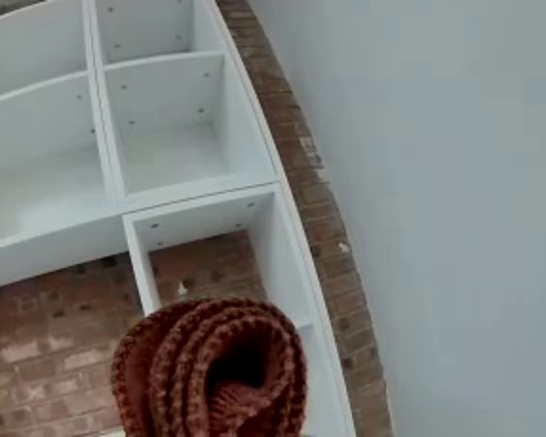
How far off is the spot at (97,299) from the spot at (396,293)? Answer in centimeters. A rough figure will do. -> Looks like 81 centimeters.
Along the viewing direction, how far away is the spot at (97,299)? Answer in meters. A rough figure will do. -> Somewhere near 0.64 meters.
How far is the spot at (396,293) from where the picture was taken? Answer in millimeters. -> Estimated at 771 millimeters.
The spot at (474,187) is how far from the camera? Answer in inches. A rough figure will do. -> Somewhere near 21 inches.
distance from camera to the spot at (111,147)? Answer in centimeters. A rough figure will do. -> Close to 47 centimeters.
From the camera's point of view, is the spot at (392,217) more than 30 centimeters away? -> Yes.
